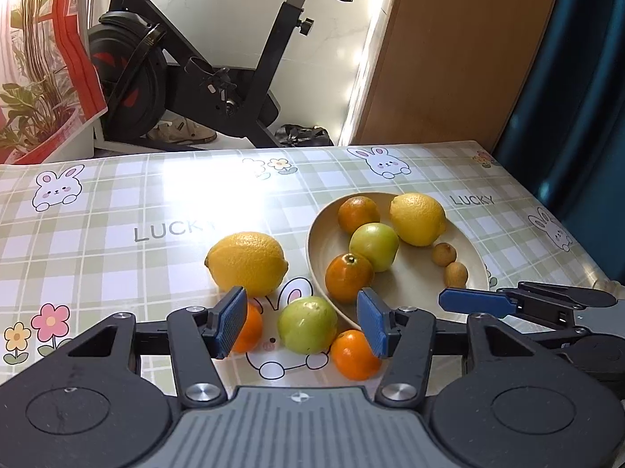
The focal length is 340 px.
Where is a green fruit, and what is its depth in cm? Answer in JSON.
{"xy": [308, 324], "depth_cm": 21.9}
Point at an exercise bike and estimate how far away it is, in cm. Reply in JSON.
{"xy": [201, 62], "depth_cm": 75.8}
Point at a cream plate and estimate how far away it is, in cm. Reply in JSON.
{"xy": [474, 278], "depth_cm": 30.5}
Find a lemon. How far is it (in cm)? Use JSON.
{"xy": [418, 219], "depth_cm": 31.2}
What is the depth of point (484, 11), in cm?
44.3
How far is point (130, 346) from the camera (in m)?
0.074
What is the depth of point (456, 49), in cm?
50.3
